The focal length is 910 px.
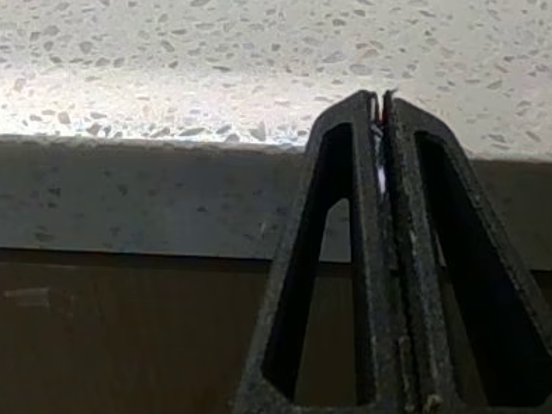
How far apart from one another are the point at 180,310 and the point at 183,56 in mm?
66

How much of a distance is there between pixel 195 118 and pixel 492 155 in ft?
0.228

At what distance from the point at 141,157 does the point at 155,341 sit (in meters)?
0.064

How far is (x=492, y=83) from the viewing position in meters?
0.225

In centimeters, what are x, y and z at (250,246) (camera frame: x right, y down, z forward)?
(-0.6, 0.9, 22.0)

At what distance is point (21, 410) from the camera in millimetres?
279

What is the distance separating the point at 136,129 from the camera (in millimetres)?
211

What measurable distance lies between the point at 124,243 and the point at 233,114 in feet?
0.136

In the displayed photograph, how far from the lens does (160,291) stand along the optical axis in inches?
9.32

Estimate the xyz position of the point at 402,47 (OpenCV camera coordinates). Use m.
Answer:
(0.033, -0.042, 0.235)

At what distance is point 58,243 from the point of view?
0.734 feet

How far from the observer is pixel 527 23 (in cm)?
24.2

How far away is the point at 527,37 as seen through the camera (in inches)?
9.37

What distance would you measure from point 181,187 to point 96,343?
0.215ft

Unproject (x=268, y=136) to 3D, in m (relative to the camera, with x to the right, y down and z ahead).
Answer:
(-0.001, -0.016, 0.207)

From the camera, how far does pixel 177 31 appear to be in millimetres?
240

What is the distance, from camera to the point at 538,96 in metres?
0.222
